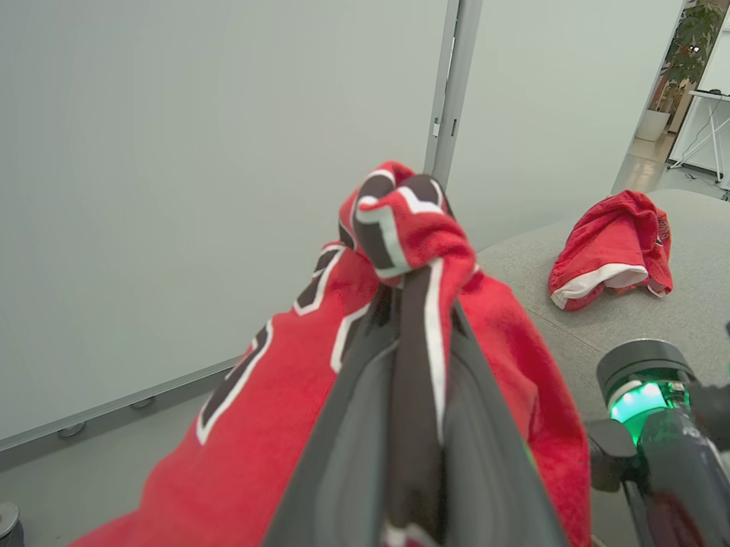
In camera coordinates, the surface at (195, 82) has a depth of 461mm.
Of the pair the surface at (25, 156) and the surface at (143, 362), the one farther out is the surface at (143, 362).
The surface at (320, 157) appears at a camera distance of 606mm.
The distance from the surface at (49, 25) to the surface at (195, 82) is 141mm.
The surface at (628, 285) and the surface at (533, 289) differ in depth, and the closer of them is the surface at (628, 285).
Along the camera's viewing axis, the surface at (49, 25) is 365mm out.
